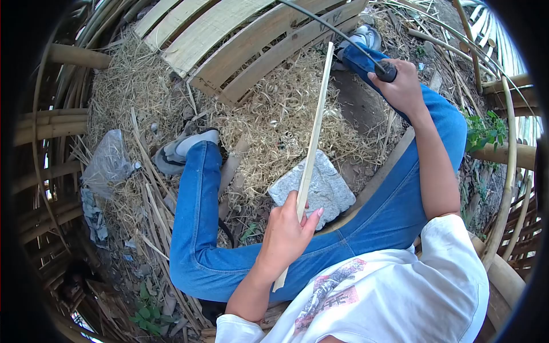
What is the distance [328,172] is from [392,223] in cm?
22.8

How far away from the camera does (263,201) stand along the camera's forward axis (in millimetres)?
599

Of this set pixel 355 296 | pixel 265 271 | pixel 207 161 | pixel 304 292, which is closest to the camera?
pixel 355 296

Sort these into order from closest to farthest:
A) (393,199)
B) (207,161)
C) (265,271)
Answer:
(265,271) < (393,199) < (207,161)

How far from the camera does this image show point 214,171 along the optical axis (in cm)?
49.6

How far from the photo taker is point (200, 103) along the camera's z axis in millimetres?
583

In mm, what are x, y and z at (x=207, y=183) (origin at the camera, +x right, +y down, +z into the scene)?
(-194, 17, 451)

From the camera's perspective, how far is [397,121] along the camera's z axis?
20.63 inches

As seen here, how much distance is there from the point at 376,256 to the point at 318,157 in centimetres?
30.1

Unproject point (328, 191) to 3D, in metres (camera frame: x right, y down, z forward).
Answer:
(0.141, 0.042, 0.490)

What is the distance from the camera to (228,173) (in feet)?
1.836

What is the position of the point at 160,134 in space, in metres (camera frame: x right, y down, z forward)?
(-0.517, -0.186, 0.620)

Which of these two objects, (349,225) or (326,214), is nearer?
(349,225)

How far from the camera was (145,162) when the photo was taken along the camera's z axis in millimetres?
634

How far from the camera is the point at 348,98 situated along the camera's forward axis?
53.3cm

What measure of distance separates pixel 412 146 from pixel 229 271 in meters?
0.501

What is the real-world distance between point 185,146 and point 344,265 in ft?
1.834

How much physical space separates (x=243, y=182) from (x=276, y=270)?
1.152 ft

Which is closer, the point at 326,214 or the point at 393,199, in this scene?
the point at 393,199

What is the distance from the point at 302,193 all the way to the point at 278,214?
5.4 centimetres

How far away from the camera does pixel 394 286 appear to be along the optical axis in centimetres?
16.8

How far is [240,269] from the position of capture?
0.339 meters

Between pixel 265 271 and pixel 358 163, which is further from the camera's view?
pixel 358 163
